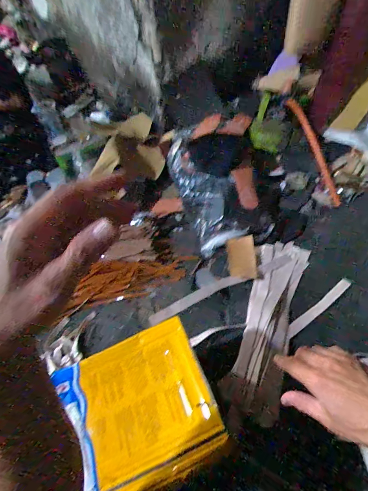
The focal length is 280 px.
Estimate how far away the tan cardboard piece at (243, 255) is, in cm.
90.3
